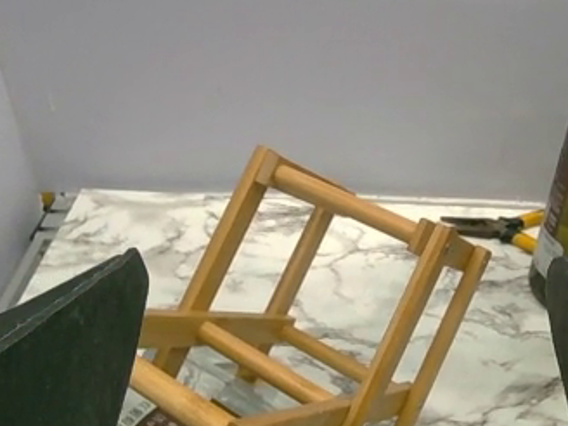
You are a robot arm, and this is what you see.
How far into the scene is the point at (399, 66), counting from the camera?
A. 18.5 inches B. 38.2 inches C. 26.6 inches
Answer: C
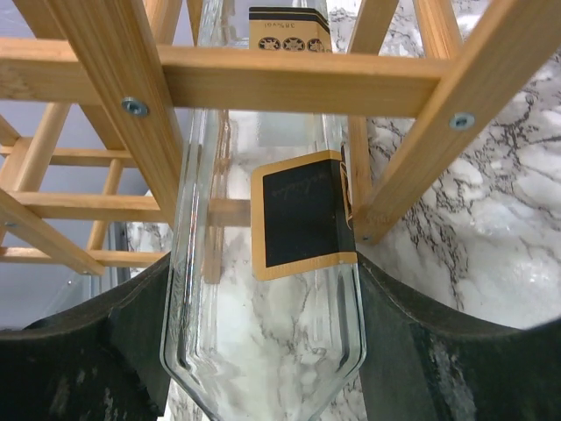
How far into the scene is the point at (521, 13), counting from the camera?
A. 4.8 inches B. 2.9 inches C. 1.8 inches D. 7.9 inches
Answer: B
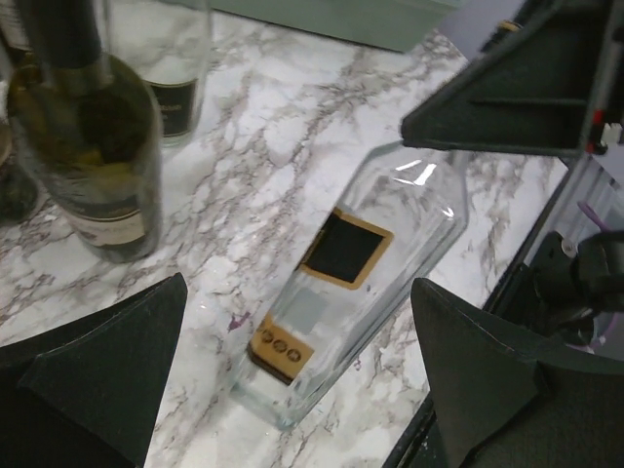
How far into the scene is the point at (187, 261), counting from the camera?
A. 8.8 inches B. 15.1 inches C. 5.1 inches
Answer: B
